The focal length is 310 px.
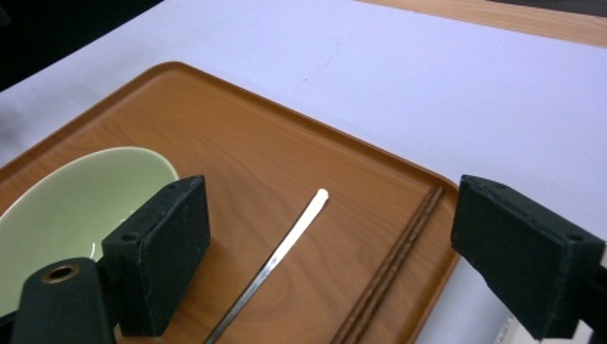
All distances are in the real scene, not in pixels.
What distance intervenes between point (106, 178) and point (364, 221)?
0.185m

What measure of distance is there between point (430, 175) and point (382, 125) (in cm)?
7.0

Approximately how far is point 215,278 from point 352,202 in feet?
0.357

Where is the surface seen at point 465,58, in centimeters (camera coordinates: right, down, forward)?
(16.2, -11.3, 30.8)

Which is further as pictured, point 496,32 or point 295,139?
point 496,32

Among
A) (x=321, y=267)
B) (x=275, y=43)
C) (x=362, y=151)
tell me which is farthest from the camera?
(x=275, y=43)

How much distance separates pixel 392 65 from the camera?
32.0 cm

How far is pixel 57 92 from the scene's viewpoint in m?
0.400

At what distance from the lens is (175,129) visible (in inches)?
12.24

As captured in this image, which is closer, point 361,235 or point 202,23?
point 361,235

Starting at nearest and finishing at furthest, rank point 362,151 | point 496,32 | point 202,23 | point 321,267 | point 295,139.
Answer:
point 321,267 < point 362,151 < point 295,139 < point 496,32 < point 202,23

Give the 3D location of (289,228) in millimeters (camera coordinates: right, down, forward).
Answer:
(-9, 41, 222)

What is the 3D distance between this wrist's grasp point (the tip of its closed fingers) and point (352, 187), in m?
0.126

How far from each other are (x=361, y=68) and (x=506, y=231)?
279 mm

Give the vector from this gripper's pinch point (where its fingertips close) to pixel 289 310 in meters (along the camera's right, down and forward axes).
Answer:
(-0.017, 0.078, 0.077)

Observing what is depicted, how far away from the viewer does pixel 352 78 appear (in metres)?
0.318

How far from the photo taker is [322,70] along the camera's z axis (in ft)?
1.094

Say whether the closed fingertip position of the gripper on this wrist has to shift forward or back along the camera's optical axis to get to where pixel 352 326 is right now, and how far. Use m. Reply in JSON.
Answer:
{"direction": "forward", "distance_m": 0.065}

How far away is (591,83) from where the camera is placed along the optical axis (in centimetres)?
26.1

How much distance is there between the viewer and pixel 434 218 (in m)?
0.209

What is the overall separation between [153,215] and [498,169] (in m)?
0.236

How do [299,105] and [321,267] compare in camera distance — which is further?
[299,105]

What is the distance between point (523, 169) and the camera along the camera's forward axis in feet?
0.731

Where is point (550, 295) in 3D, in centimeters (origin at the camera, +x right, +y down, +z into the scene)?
(5.2, 2.6, 6.5)

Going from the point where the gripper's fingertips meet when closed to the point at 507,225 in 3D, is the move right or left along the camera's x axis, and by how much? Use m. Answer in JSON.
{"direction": "right", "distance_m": 0.041}

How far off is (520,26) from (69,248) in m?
0.488

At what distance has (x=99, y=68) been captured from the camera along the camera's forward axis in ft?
1.382
